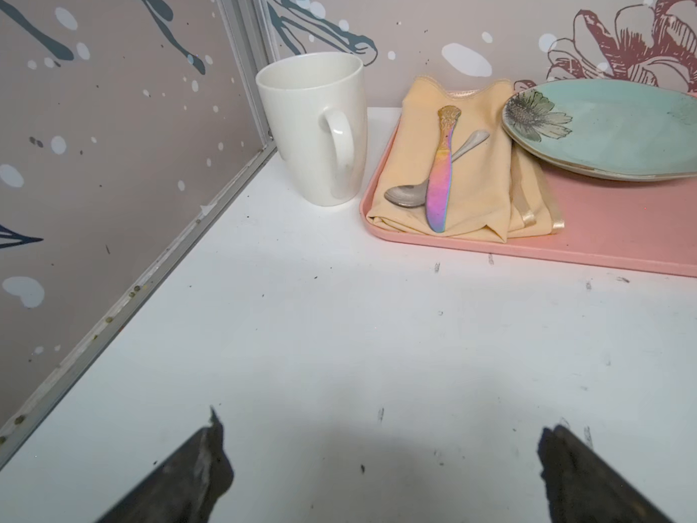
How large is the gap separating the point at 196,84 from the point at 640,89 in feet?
1.601

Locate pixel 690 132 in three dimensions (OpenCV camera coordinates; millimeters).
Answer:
(319, -112, 281)

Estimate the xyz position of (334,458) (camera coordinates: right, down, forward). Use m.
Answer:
(-0.005, 0.089, 0.168)

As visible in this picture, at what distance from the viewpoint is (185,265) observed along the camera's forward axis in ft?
0.927

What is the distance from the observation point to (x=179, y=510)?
3.26 inches

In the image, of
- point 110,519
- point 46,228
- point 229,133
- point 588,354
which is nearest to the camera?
point 110,519

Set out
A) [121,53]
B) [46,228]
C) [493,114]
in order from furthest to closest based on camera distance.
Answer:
[493,114] > [121,53] > [46,228]

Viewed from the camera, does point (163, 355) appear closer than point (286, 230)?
Yes

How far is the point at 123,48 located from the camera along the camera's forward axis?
31.0 centimetres

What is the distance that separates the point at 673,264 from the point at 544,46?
0.288 meters

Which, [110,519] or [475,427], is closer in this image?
[110,519]

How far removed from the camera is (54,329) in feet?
0.951

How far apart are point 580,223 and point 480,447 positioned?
180 mm

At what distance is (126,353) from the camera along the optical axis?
23.2 cm

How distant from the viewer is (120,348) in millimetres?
236

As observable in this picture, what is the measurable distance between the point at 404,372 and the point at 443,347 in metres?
0.027

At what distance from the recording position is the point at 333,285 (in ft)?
0.798

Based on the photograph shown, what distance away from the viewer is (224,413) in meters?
0.193

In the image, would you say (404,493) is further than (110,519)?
Yes

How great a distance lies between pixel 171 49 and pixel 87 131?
0.404ft

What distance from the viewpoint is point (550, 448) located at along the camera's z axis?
0.088m

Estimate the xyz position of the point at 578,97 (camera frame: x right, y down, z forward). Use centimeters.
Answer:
(26.1, -17.3, 35.3)

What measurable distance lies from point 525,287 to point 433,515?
0.448ft
